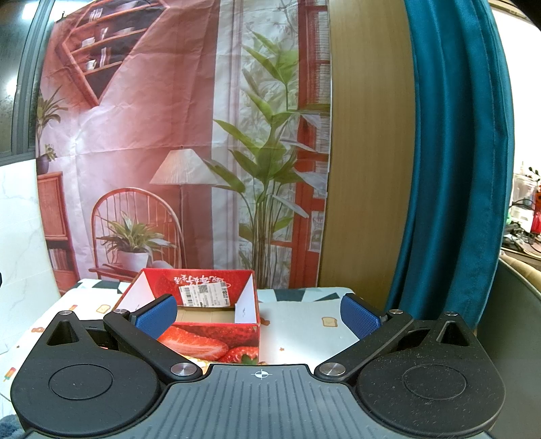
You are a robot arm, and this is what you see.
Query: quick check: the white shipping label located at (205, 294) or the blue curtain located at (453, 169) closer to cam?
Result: blue curtain
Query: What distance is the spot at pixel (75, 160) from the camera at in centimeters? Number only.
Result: 79.0
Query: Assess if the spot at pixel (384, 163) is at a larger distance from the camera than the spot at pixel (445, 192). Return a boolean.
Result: true
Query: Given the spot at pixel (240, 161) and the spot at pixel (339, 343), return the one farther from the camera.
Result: spot at pixel (240, 161)
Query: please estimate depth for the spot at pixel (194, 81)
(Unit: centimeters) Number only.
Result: 72.9
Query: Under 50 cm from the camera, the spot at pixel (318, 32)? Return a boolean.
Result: false
